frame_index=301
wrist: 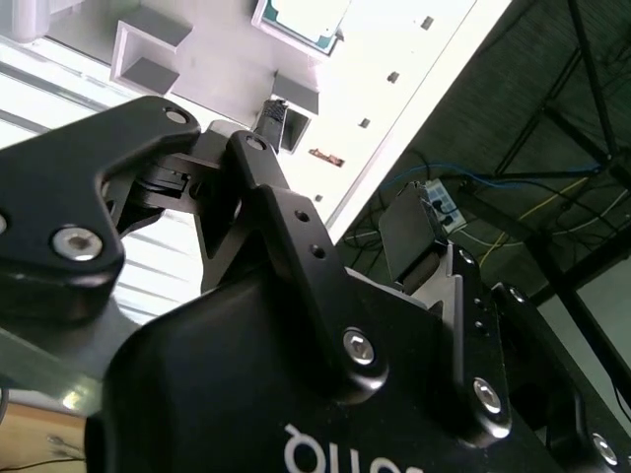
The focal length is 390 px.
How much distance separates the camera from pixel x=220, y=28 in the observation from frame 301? 25.4 centimetres
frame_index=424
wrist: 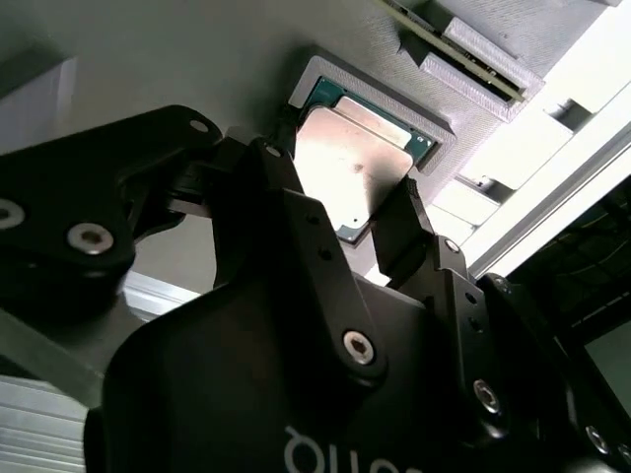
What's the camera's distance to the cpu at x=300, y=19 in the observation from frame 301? 23.9 centimetres
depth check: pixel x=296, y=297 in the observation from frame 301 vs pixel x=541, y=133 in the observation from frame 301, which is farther Pixel x=541, y=133 in the observation from frame 301
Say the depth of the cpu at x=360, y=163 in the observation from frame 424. 14.4 centimetres
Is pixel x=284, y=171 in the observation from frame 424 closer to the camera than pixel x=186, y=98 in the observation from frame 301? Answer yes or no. Yes
